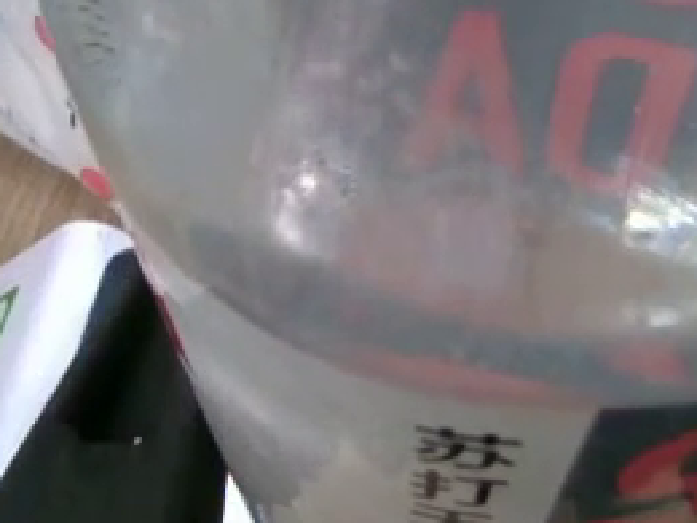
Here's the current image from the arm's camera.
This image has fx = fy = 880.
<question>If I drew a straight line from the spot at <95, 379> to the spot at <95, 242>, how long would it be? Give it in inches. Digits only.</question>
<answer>6.1</answer>
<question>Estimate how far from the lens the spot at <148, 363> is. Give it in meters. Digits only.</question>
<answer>0.091</answer>
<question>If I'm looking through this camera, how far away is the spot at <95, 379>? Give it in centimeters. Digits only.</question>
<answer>8.9</answer>
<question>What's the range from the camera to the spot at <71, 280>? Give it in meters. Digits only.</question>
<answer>0.231</answer>
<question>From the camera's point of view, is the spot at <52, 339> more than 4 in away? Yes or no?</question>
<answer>yes</answer>
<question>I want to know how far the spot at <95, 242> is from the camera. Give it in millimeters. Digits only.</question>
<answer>237</answer>
